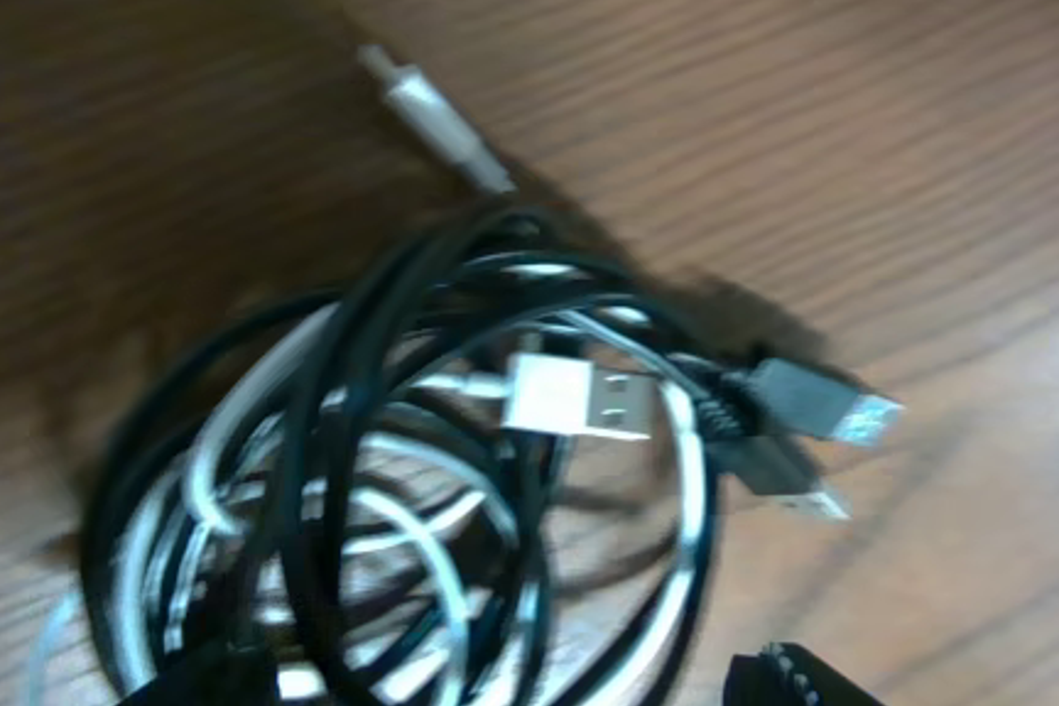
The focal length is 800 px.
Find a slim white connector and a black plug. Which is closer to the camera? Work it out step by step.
Slim white connector: pixel (427, 116), depth: about 13.9 cm
Black plug: pixel (822, 417), depth: about 16.1 cm
Depths: 13.9 < 16.1
Closer: slim white connector
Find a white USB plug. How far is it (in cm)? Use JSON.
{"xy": [560, 405], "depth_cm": 14.2}
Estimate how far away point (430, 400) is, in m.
0.14
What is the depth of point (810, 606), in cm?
19.7
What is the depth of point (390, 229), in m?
0.14
